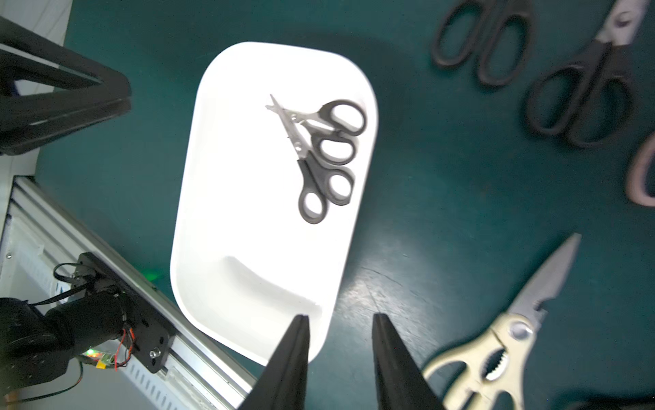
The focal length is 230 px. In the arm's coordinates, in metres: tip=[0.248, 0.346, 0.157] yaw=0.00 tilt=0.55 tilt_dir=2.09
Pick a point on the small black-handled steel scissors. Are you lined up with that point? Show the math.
Small black-handled steel scissors: at (317, 175)
Where the gripper would land: (375, 257)
Gap right in the image ≈ -0.058 m
Gap up in the image ≈ 0.078 m
Image right, in the arm's axes = (cos(yaw), sin(yaw)) = (cos(0.00), sin(0.00)) = (1.000, 0.000)
Image up, in the arm's axes = (-sin(yaw), cos(yaw)) = (0.000, 1.000)
Move = gap right * image right + gap up * image up = -0.058 * (1.000, 0.000) + 0.078 * (0.000, 1.000) = (-0.058, 0.078) m
New position = tip + move = (0.248, 0.346) + (-0.058, 0.078) = (0.190, 0.424) m
Length of the move = sqrt((-0.058)^2 + 0.078^2) = 0.097 m
Lined up (within 0.02 m)? 0.097 >= 0.02, so no
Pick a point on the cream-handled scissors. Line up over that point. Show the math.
Cream-handled scissors: at (510, 335)
Where the gripper would land: (375, 257)
Gap right in the image ≈ 0.115 m
Gap up in the image ≈ -0.054 m
Image right, in the arm's axes = (cos(yaw), sin(yaw)) = (cos(0.00), sin(0.00)) = (1.000, 0.000)
Image up, in the arm's axes = (-sin(yaw), cos(yaw)) = (0.000, 1.000)
Move = gap right * image right + gap up * image up = 0.115 * (1.000, 0.000) + (-0.054) * (0.000, 1.000) = (0.115, -0.054) m
New position = tip + move = (0.248, 0.346) + (0.115, -0.054) = (0.363, 0.292) m
Length of the move = sqrt(0.115^2 + (-0.054)^2) = 0.127 m
Already lined up (within 0.02 m)? 0.127 >= 0.02, so no
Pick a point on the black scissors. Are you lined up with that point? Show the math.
Black scissors: at (599, 67)
Where the gripper would land: (375, 257)
Gap right in the image ≈ 0.170 m
Gap up in the image ≈ 0.149 m
Image right, in the arm's axes = (cos(yaw), sin(yaw)) = (cos(0.00), sin(0.00)) = (1.000, 0.000)
Image up, in the arm's axes = (-sin(yaw), cos(yaw)) = (0.000, 1.000)
Move = gap right * image right + gap up * image up = 0.170 * (1.000, 0.000) + 0.149 * (0.000, 1.000) = (0.170, 0.149) m
New position = tip + move = (0.248, 0.346) + (0.170, 0.149) = (0.418, 0.495) m
Length of the move = sqrt(0.170^2 + 0.149^2) = 0.226 m
Lined up (within 0.02 m)? 0.226 >= 0.02, so no
